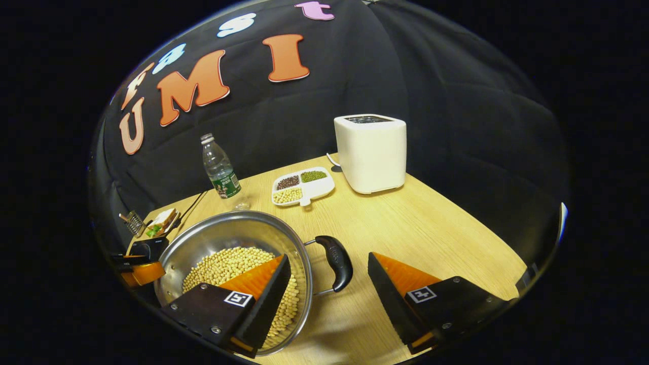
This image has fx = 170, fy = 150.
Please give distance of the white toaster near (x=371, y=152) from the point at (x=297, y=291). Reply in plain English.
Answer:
The white toaster near (x=371, y=152) and the point at (x=297, y=291) sit about 26.8 cm from each other.
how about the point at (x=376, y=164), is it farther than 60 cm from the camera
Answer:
No.
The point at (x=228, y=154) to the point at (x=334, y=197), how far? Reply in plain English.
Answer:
The segment joining the point at (x=228, y=154) and the point at (x=334, y=197) has a length of 50.1 cm.
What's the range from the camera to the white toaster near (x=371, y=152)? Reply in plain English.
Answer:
The z-distance from the camera to the white toaster near (x=371, y=152) is 27.4 cm.
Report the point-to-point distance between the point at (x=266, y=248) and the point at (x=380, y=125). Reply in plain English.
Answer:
In the real scene, the point at (x=266, y=248) and the point at (x=380, y=125) are separated by 29.3 cm, point to point.
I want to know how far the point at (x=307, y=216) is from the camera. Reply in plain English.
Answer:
From the viewpoint of this photo, the point at (x=307, y=216) is 31.4 cm away.
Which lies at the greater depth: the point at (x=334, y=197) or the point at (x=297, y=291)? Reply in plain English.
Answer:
For the point at (x=334, y=197) versus the point at (x=297, y=291), the deeper object is the point at (x=334, y=197).
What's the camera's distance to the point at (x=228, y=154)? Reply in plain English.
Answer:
The point at (x=228, y=154) appears at a camera distance of 57.0 cm.
